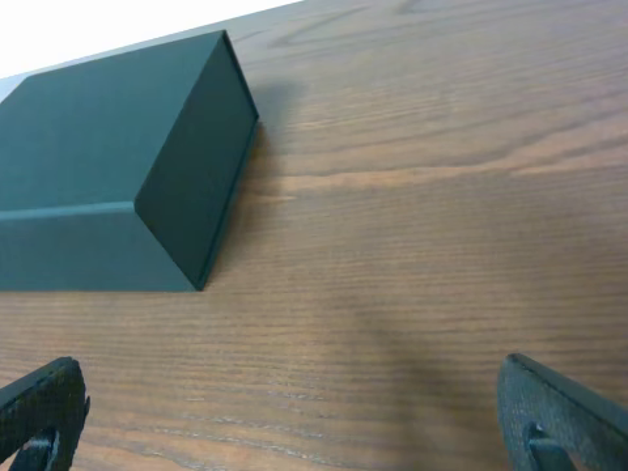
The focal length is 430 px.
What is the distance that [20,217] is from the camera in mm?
226

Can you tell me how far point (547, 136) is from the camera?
0.278m

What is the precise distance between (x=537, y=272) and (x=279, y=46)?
35.6 cm

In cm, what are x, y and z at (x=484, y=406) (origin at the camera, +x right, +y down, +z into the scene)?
(7.3, 7.3, 18.7)

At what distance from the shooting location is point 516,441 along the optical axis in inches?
3.59

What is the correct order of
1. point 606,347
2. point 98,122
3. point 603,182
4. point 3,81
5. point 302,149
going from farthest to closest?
point 3,81
point 302,149
point 98,122
point 603,182
point 606,347

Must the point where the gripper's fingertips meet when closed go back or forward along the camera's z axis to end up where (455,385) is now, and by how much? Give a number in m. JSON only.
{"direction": "forward", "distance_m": 0.100}

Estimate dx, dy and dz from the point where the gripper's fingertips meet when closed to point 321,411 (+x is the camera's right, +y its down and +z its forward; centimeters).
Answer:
(1.0, 4.8, 10.5)

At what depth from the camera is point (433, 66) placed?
35.8 centimetres

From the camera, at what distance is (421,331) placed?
8.44 inches

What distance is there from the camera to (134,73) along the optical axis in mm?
302

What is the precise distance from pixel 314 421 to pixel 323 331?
46 millimetres

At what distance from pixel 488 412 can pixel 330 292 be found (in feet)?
0.315

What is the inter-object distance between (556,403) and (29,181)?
27.6 cm

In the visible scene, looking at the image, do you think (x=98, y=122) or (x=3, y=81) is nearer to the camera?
(x=98, y=122)

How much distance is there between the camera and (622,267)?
8.37 inches

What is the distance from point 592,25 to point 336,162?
230mm

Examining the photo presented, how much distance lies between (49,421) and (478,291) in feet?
0.643

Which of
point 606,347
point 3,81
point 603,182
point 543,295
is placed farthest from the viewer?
point 3,81

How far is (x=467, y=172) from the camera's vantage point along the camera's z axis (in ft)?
0.900

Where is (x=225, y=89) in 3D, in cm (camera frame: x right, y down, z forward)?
(-6.5, -10.7, 30.7)

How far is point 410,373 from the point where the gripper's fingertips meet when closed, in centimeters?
12.3

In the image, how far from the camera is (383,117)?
1.085 ft

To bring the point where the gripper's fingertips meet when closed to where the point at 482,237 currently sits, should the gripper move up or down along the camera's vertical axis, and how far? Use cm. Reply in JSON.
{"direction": "up", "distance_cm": 3.3}

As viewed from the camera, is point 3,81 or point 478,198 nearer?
point 478,198

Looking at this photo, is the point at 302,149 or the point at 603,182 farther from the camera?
the point at 302,149

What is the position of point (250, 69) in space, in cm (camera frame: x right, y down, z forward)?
(-6.6, -17.2, 43.5)
